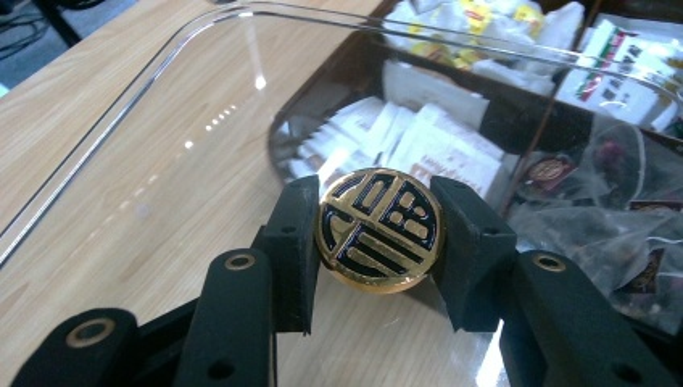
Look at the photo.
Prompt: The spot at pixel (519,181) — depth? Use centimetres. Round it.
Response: Looking through the camera, the spot at pixel (519,181) is about 19 centimetres away.

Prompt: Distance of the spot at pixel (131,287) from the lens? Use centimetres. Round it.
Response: From the viewpoint of this photo, the spot at pixel (131,287) is 22 centimetres away.

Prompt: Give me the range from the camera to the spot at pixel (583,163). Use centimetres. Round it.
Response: The estimated depth of the spot at pixel (583,163) from the camera is 18 centimetres.

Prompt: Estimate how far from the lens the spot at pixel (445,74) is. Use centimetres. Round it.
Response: Relative to the camera, the spot at pixel (445,74) sits at a depth of 22 centimetres.

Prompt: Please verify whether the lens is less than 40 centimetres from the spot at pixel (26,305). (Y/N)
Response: Y

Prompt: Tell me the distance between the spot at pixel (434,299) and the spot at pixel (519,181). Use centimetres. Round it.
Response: Taking depth into account, the spot at pixel (434,299) and the spot at pixel (519,181) are 8 centimetres apart.

